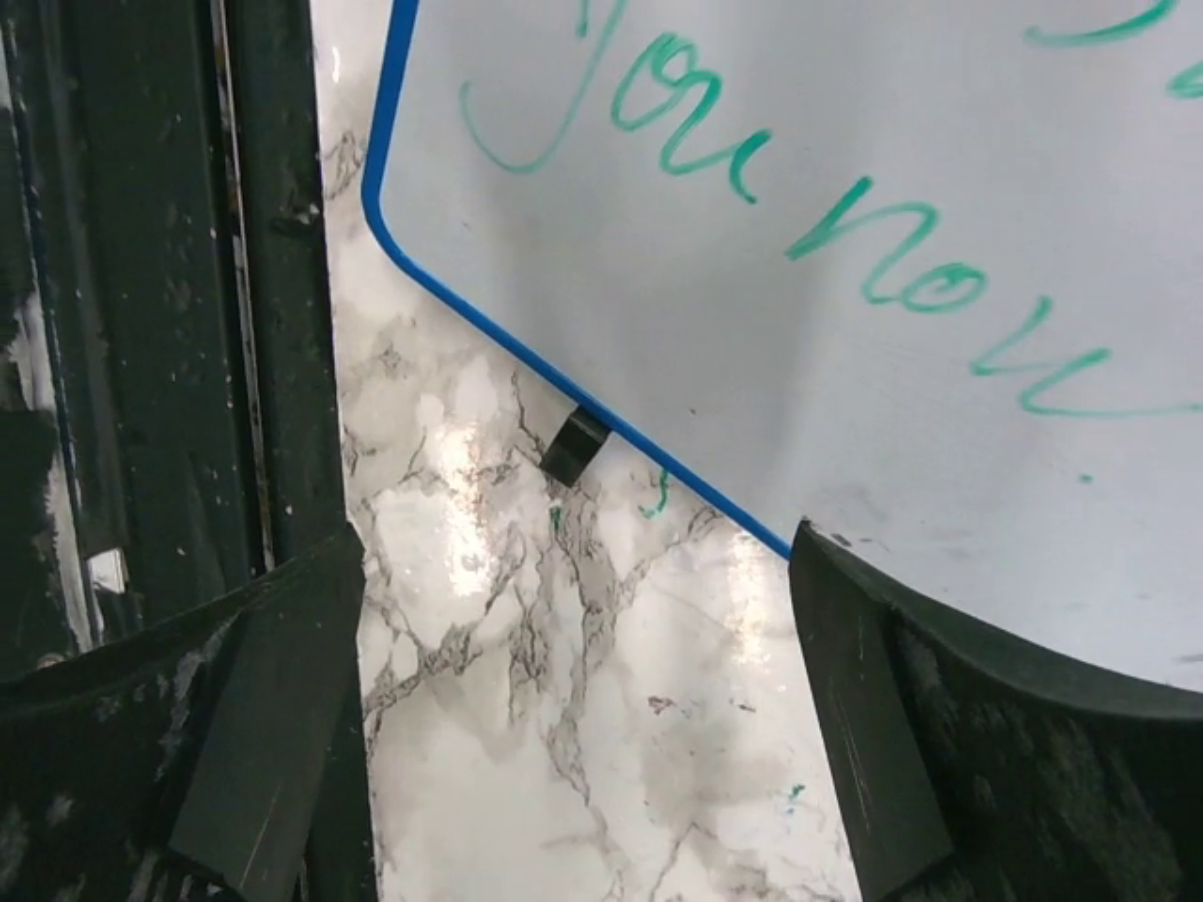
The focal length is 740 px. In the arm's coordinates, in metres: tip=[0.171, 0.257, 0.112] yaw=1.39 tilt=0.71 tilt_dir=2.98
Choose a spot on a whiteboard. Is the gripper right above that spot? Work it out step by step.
Whiteboard: pixel (846, 209)
Where the gripper would land: (595, 465)
Offset right in the image: about 0.055 m
Offset up in the image: about 0.067 m
Image right, in the arm's axes = (cos(yaw), sin(yaw)) = (cos(1.39), sin(1.39)) = (0.180, 0.984)
Image up, in the arm's axes = (-sin(yaw), cos(yaw)) = (-0.984, 0.180)
Move = offset right * image right + offset up * image up = 0.055 * (0.180, 0.984) + 0.067 * (-0.984, 0.180) = (-0.056, 0.066) m
New position = tip + move = (0.171, 0.257) + (-0.056, 0.066) = (0.115, 0.323) m
Length of the move = sqrt((-0.056)^2 + 0.066^2) = 0.087 m
Lined up (within 0.02 m)? 0.087 >= 0.02, so no
